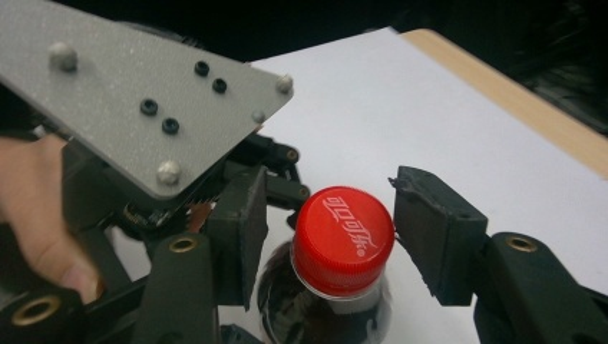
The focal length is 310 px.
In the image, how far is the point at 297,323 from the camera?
0.124m

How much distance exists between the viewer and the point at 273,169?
6.74 inches

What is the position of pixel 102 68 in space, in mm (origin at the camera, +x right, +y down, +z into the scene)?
(-43, -22, 66)

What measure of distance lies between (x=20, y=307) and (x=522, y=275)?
0.106 m

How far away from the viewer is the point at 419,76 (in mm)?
475

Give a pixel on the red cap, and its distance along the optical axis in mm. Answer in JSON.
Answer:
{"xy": [343, 231], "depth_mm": 86}

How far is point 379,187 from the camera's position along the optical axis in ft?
1.108

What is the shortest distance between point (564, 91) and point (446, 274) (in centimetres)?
189.4

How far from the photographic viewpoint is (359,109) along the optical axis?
42.3cm

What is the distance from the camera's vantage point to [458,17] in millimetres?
1425

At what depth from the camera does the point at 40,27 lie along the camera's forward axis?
61mm

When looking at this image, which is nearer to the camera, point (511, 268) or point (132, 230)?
point (511, 268)

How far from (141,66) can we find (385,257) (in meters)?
0.085

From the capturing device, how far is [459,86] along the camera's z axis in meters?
0.459

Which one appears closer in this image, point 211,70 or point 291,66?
point 211,70

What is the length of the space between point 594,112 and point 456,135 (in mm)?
1496

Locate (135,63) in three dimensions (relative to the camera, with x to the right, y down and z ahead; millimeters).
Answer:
(-38, -24, 70)

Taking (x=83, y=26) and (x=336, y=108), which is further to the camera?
(x=336, y=108)
